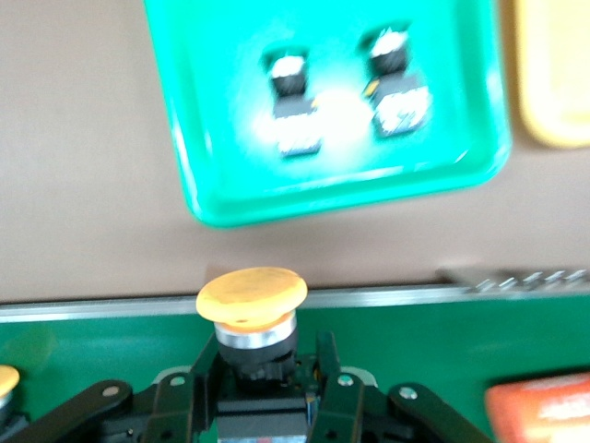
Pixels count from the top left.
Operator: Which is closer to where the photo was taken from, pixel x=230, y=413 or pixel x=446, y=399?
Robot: pixel x=230, y=413
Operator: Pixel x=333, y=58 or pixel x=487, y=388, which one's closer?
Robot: pixel x=487, y=388
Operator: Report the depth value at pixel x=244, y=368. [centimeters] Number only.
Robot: 12.2
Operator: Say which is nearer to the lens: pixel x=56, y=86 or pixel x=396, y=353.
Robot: pixel x=396, y=353
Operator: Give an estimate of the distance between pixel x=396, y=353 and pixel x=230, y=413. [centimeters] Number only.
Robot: 15.6
